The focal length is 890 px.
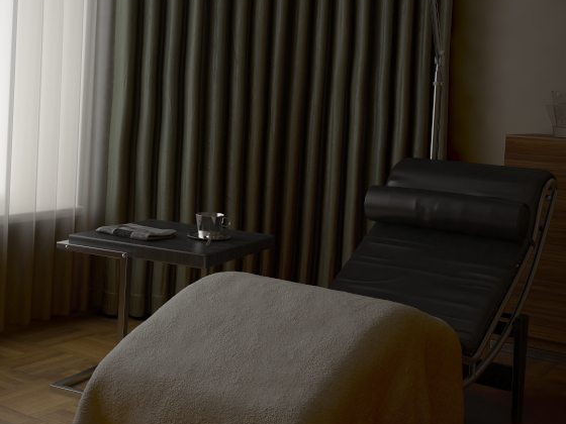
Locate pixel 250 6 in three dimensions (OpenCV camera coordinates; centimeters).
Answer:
(-15, -91, 391)

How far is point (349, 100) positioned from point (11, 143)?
60.2 inches

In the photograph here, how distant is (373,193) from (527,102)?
1251mm

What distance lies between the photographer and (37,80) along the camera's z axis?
3.47 m

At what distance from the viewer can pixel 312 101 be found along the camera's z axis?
13.2 feet

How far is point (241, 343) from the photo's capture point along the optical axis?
7.01ft

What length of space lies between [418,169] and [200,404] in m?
1.61

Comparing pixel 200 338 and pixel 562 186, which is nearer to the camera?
pixel 200 338

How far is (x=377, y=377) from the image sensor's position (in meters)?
2.09

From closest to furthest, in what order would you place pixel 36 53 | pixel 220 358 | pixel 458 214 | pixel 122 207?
pixel 220 358 < pixel 458 214 < pixel 36 53 < pixel 122 207

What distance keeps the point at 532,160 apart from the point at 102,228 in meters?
1.77

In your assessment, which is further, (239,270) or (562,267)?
(239,270)

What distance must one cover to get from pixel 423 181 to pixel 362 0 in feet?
3.54

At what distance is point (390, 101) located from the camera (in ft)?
13.5

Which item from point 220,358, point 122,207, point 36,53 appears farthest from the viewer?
point 122,207

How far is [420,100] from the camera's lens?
4.05 m

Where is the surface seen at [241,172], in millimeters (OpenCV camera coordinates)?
(-189, -179, 4004)

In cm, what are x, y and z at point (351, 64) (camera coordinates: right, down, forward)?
(31, -68, 405)

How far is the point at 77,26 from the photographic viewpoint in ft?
11.9

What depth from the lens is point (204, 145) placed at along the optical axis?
3890 mm

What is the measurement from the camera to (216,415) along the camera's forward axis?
6.47 ft

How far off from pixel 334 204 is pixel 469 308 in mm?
1350
